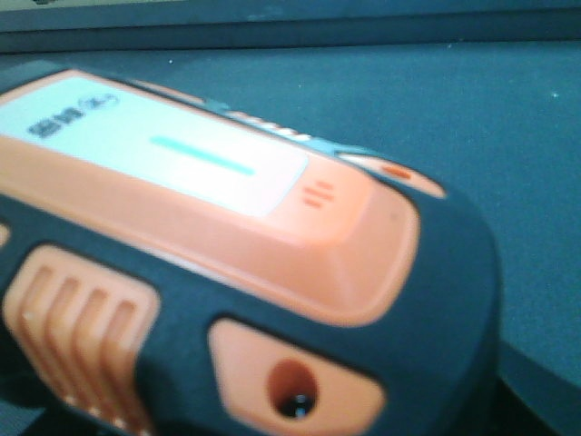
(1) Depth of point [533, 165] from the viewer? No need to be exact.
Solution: Maybe 38 cm.
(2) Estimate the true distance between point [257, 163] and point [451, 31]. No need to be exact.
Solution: That's roughly 61 cm.
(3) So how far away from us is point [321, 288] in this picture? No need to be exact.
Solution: Around 6 cm.
